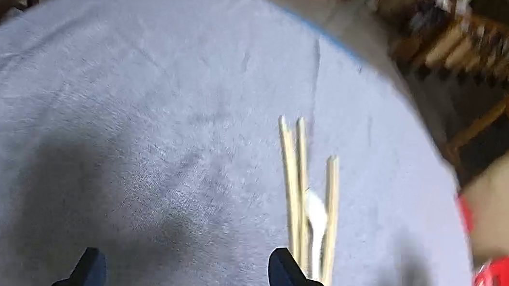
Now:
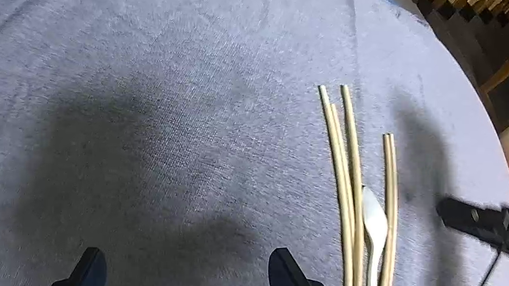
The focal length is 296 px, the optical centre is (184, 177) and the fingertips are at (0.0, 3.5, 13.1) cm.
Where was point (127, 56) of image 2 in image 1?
[143, 79]
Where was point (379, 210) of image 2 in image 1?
[321, 208]
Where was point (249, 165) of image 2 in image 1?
[223, 163]
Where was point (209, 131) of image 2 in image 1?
[197, 137]
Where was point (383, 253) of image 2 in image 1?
[324, 239]
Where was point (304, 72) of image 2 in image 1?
[270, 106]
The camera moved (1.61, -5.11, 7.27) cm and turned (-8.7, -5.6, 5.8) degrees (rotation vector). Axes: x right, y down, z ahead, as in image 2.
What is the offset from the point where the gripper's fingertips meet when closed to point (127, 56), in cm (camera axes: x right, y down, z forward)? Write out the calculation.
Match in image 1: (143, 79)
Lens distortion: small
With the camera's turn undone = (143, 79) rotated by (8.7, 5.6, -5.8) degrees = (158, 31)
Disparity in x = 158 - 127 = 31 px
Pixels from centre = 158 - 184 = -26 px
Depth = (focal length * move right - pixels from centre * move ahead) / disparity = (296 * 1.61 - (-26) * 7.27) / 31 = (476.56 - (-189.02)) / 31 = 665.58 / 31 = 21.5 cm
Right of the camera: about -4.5 cm
Down from the camera: about -9.4 cm
Offset = (right, down, depth) - fingertips = (-4.5, -9.4, 21.5) - (0.0, 3.5, 13.1) = (-4.5, -12.9, 8.4) cm
Between the fingers? no
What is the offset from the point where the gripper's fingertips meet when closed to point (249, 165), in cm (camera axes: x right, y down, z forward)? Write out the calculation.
Match in image 1: (223, 163)
Lens distortion: small
With the camera's turn undone = (223, 163) rotated by (8.7, 5.6, -5.8) degrees = (250, 111)
Disparity in y = 111 - 165 = -54 px
Pixels from centre = 111 - 177 = -66 px
Depth = (focal length * move down - pixels from centre * move ahead) / disparity = (296 * (-5.11) - (-66) * 7.27) / (-54) = (-1512.56 - (-479.82)) / (-54) = -1032.74 / (-54) = 19.1 cm
Right of the camera = (x - centre x) * depth / focal length = (249 - 184) * 19.1 / 296 = 4.2 cm
Down from the camera = (y - centre y) * depth / focal length = (165 - 177) * 19.1 / 296 = -0.8 cm
Offset = (right, down, depth) - fingertips = (4.2, -0.8, 19.1) - (0.0, 3.5, 13.1) = (4.2, -4.3, 6.0) cm
Between the fingers? no
